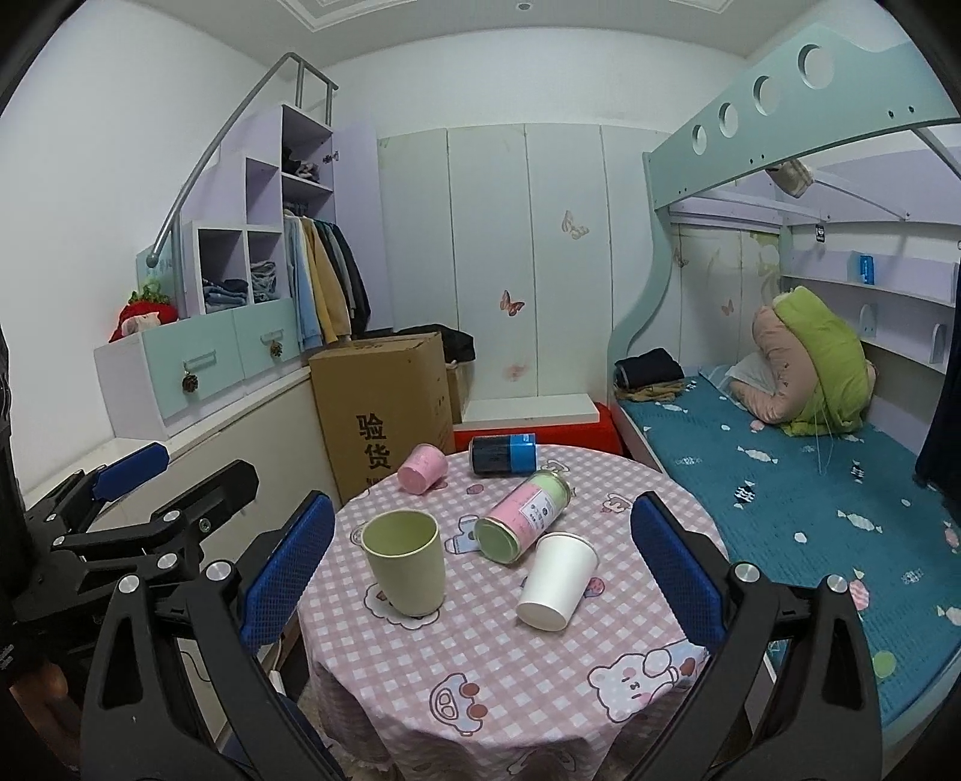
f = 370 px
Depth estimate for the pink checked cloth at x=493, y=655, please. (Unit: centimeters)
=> ~28.9 cm.
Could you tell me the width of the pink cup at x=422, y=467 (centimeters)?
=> ~6.3 cm.
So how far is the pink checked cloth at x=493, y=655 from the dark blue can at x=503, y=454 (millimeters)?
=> ~348 mm.
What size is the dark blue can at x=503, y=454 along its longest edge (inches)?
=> ~4.3 in.
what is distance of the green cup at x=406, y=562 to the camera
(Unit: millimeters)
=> ~307 mm.
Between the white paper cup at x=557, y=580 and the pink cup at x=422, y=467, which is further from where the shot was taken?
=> The pink cup.
